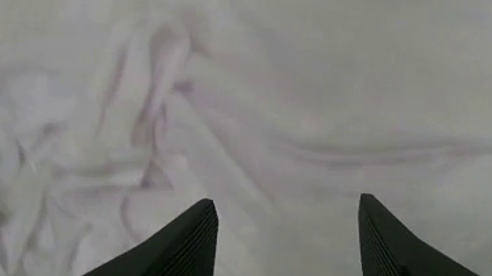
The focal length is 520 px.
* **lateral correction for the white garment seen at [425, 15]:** right
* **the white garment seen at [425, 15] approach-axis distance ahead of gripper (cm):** 10.4
